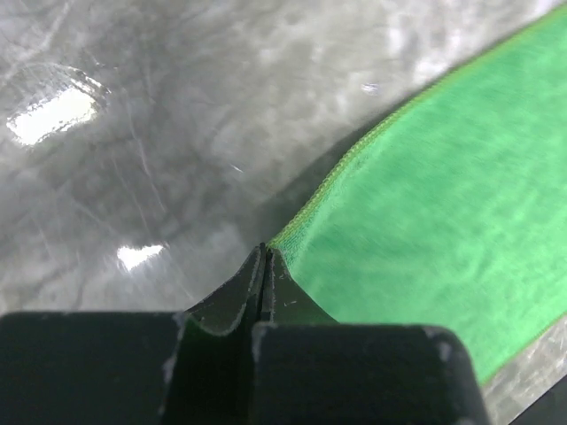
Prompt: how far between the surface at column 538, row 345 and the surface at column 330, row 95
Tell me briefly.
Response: Best guess: 36.4 centimetres.

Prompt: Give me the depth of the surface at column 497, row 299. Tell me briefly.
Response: The surface at column 497, row 299 sits about 29.2 centimetres away.

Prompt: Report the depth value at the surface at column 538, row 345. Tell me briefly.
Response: Roughly 35.9 centimetres.

